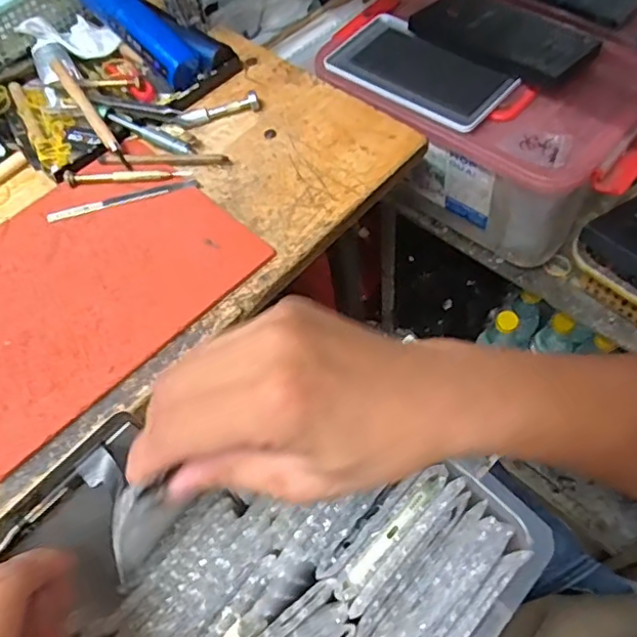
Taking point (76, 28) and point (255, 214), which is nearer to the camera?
point (255, 214)

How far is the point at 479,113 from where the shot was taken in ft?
1.80

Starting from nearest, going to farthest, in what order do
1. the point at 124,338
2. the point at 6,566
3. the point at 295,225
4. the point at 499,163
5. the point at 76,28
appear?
the point at 6,566
the point at 124,338
the point at 295,225
the point at 499,163
the point at 76,28

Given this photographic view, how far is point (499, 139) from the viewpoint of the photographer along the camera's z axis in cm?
54.6

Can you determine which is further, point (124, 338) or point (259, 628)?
point (124, 338)

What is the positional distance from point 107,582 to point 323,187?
0.33m

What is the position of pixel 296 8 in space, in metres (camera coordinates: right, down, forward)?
(-0.028, -0.391, 0.754)

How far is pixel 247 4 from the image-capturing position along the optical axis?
28.39 inches

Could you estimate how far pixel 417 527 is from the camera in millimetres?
315

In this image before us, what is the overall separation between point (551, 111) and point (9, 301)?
20.00 inches

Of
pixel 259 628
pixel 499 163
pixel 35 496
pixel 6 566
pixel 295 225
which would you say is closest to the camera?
pixel 6 566

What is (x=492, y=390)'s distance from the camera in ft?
0.86

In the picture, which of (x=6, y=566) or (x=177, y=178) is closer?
(x=6, y=566)

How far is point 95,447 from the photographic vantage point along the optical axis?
0.929ft

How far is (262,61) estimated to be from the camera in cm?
58.8

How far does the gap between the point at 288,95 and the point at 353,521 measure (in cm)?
40.0

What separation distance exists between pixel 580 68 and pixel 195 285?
1.405ft

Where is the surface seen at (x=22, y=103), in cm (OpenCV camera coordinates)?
(-27.6, -20.0, 56.3)

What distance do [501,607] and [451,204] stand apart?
0.43 meters

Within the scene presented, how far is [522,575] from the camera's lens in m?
0.32

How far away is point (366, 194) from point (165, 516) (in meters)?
0.30

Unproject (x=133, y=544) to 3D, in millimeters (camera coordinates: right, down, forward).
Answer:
(-98, 120, 317)

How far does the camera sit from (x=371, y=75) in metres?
0.60
